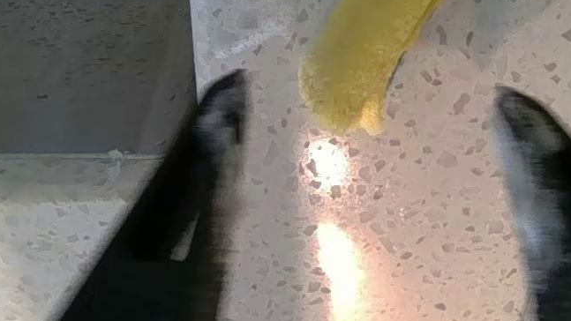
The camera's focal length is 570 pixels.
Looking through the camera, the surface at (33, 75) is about 8.1 in away.
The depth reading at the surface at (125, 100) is 7.6 in.
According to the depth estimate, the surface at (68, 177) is 6.2 in from the camera.
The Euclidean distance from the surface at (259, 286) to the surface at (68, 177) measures 2.4 in.
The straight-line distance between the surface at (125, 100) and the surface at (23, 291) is 2.6 in.
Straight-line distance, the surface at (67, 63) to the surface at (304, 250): 4.6 in.
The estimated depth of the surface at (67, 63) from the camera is 8.4 in.
